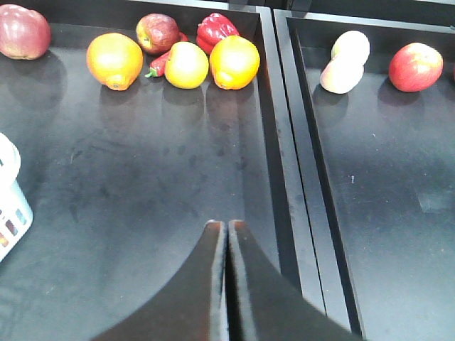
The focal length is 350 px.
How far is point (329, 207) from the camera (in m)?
0.522
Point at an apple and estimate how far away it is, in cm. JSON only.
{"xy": [416, 65], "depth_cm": 68.1}
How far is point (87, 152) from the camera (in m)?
0.557
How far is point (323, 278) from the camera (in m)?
0.429
